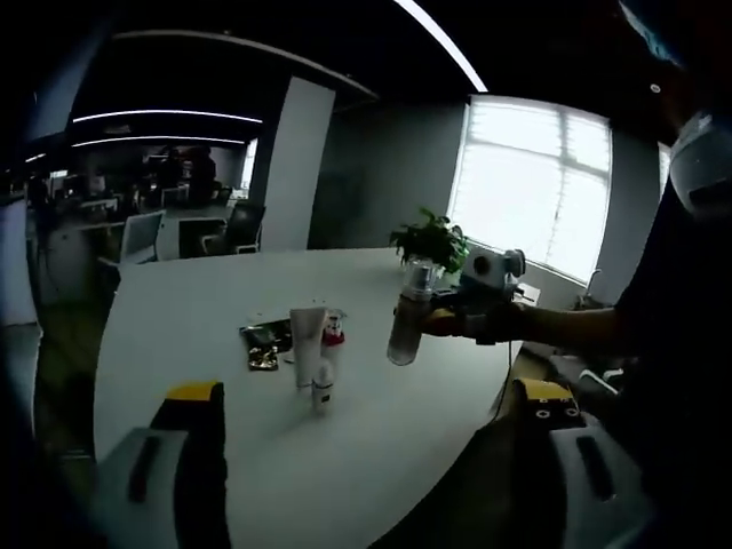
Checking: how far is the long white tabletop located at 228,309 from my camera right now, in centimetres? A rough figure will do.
61 centimetres
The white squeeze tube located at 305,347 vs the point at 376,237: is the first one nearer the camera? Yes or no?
yes
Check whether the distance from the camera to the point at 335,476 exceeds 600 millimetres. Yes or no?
no
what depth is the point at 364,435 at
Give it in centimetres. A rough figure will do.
34 centimetres
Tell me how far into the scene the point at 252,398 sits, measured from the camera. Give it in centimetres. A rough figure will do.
36 centimetres
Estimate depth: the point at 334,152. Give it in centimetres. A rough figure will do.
367 centimetres
